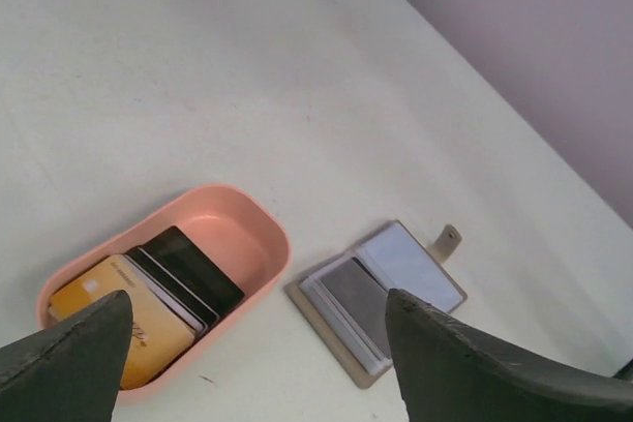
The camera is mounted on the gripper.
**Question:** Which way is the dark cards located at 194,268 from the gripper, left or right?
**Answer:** left

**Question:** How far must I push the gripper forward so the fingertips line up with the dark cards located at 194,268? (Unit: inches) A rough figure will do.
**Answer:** 5 in

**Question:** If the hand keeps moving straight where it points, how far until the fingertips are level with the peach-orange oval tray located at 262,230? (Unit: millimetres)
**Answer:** 171 mm

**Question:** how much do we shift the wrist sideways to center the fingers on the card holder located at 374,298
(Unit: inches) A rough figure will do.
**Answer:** right: 4 in

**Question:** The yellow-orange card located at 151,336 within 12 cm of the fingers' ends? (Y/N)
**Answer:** N

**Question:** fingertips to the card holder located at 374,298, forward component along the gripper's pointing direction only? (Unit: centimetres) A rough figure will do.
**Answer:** 13 cm

